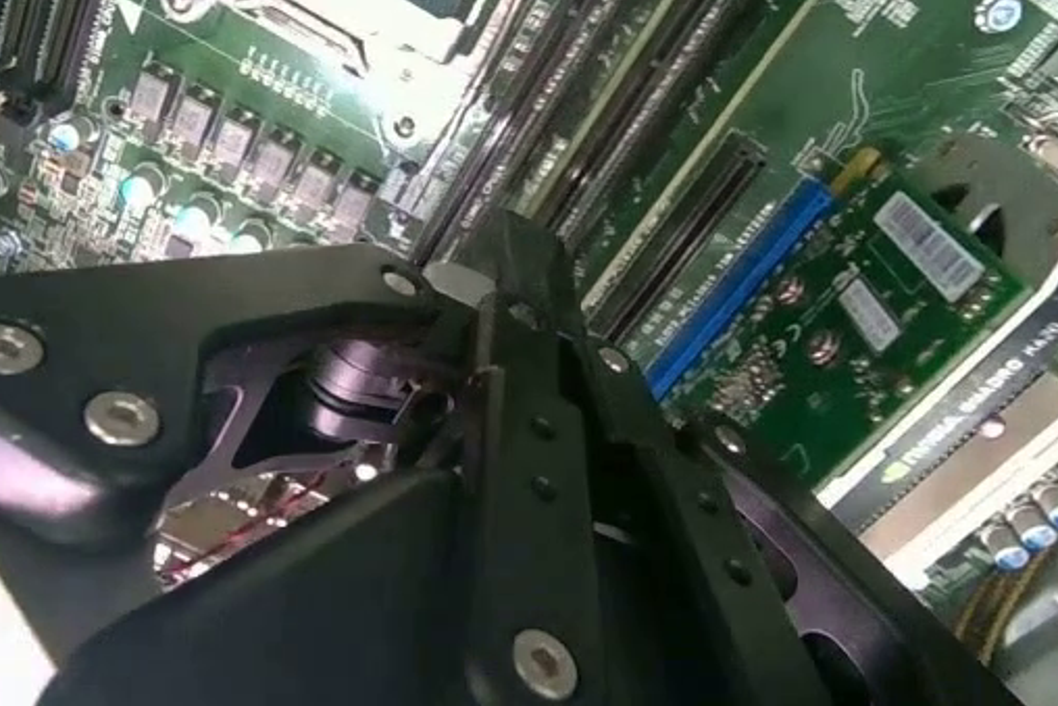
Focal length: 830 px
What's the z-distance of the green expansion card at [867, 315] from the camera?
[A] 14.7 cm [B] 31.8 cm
[A] 14.7 cm
